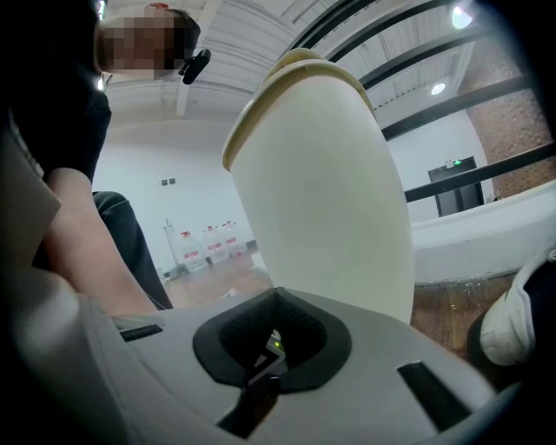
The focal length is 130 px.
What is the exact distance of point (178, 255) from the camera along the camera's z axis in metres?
1.77

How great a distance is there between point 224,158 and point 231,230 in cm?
216.7

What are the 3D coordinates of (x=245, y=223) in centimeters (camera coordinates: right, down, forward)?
(-62.1, 7.3, 247.5)

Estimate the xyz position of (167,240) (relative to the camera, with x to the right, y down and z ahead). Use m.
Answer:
(-1.756, 0.323, 1.714)

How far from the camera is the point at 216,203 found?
225.1 centimetres

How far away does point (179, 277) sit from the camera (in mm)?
1539

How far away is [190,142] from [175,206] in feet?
4.35

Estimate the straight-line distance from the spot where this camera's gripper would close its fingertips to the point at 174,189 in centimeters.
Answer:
257.8

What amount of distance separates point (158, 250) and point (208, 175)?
157.2cm

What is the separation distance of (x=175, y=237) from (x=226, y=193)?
3.886 ft

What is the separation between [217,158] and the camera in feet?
7.84

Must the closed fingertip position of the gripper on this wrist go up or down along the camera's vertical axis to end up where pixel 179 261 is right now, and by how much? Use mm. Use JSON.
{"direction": "down", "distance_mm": 604}

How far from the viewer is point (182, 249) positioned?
171.6cm

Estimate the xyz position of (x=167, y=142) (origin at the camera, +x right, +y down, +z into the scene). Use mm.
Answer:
(-2108, -1470, 1846)

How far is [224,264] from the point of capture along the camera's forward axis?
1.62 m

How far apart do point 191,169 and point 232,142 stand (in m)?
2.59

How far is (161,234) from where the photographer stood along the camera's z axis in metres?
1.68

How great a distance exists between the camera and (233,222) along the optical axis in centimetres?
234.9

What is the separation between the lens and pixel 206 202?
2.15 metres

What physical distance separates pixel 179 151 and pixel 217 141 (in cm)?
83.1
